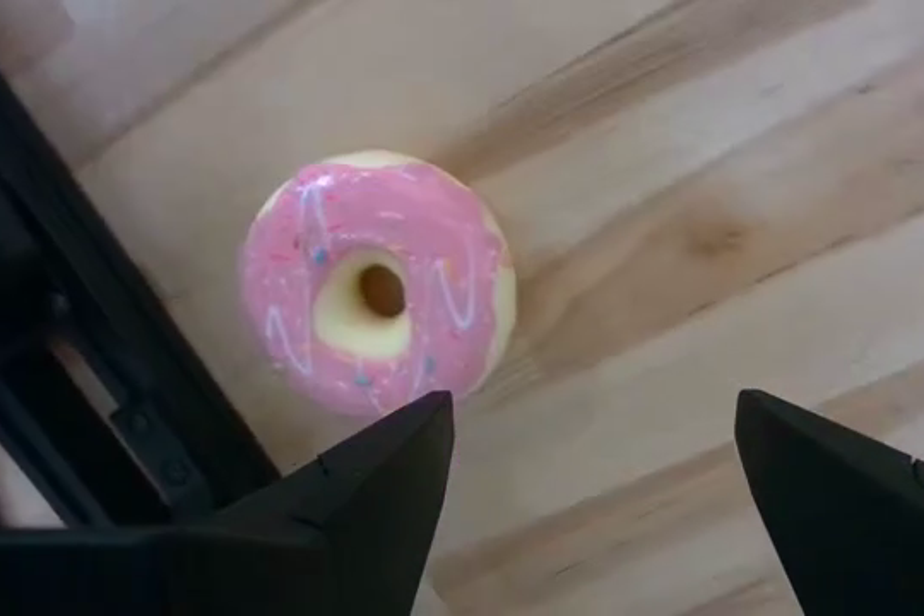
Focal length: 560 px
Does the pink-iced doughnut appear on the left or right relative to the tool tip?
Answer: left
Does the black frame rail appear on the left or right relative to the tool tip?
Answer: left
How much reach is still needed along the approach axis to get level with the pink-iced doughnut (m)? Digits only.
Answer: 0.061
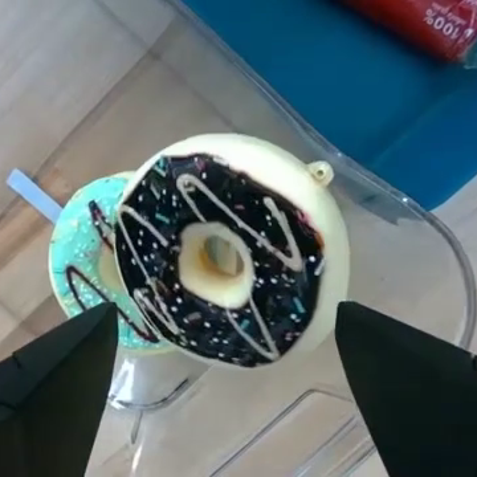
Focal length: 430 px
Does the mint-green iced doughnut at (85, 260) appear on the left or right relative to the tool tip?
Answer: left
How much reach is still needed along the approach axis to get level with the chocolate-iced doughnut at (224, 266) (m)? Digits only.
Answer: 0.038
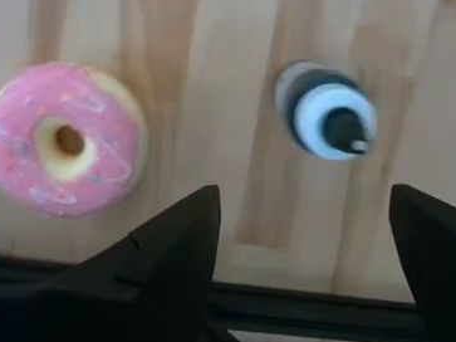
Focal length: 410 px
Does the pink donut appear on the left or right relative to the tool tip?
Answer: left
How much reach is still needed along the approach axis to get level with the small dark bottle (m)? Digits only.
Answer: 0.039
